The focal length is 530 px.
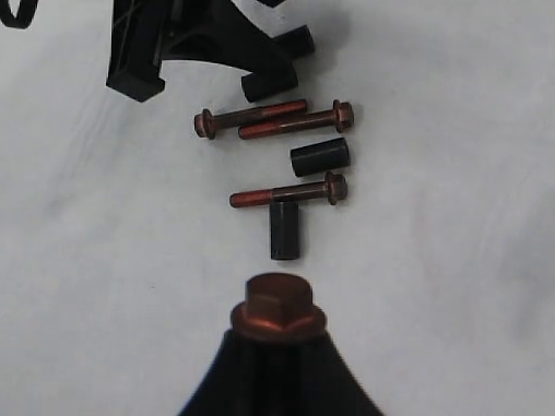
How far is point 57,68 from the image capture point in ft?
1.278

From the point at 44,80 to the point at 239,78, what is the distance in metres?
0.150

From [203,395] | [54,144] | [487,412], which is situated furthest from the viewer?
[54,144]

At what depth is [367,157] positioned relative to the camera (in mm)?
320

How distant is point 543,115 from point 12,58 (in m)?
0.362

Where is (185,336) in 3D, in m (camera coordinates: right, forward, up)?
(-0.057, 0.334, -0.079)

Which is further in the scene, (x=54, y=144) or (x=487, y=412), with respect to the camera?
(x=54, y=144)

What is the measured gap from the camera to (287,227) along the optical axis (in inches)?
12.39

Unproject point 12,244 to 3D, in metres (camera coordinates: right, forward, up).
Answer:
(-0.184, 0.378, -0.025)

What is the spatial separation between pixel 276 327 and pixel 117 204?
0.282m

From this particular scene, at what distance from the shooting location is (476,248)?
29.6 centimetres

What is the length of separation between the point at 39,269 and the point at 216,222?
13.0cm

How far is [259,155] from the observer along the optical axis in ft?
1.112

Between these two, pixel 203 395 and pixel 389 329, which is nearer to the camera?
pixel 203 395

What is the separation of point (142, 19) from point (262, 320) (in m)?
0.181

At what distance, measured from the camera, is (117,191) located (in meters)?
0.362

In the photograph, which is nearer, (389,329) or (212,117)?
(389,329)

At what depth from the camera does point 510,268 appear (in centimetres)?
29.0

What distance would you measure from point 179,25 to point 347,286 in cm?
16.8

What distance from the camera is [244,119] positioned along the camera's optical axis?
33.8 centimetres

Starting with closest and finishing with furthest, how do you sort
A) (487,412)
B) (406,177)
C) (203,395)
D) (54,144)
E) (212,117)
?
(203,395), (487,412), (406,177), (212,117), (54,144)

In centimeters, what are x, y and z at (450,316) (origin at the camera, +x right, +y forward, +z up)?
(9.4, 29.4, -5.9)

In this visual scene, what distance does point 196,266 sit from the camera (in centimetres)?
33.9
